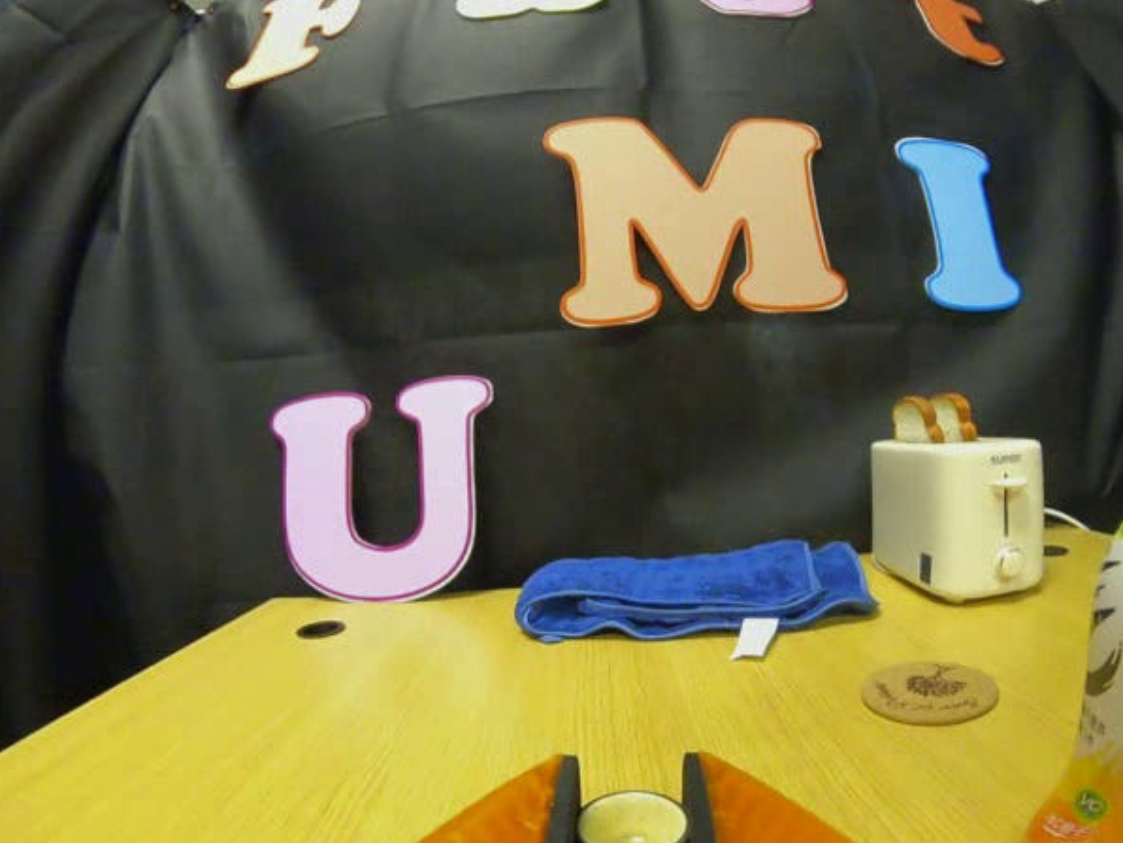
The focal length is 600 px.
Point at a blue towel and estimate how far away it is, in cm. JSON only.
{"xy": [664, 598], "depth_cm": 53.2}
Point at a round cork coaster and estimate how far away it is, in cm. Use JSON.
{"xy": [924, 693], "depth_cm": 32.0}
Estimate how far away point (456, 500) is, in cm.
67.9
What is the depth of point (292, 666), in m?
0.439
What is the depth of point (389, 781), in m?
0.269
